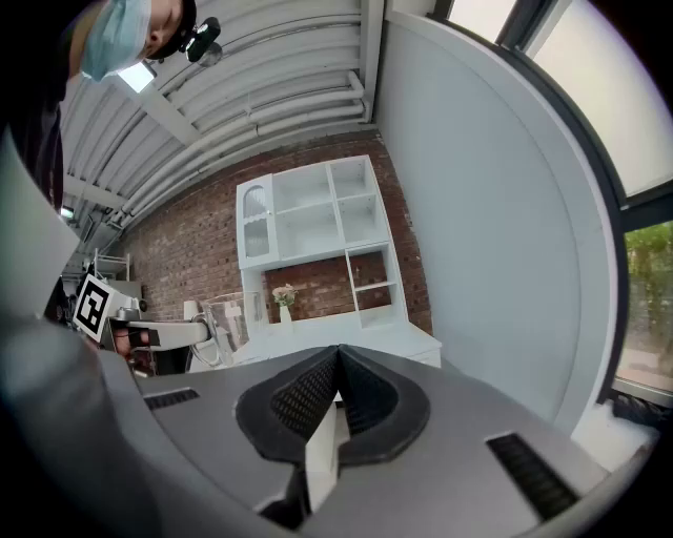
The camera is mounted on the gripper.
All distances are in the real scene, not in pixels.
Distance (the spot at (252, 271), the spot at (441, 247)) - 1.332 metres
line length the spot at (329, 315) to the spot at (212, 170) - 2.153 metres
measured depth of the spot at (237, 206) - 1.025 metres
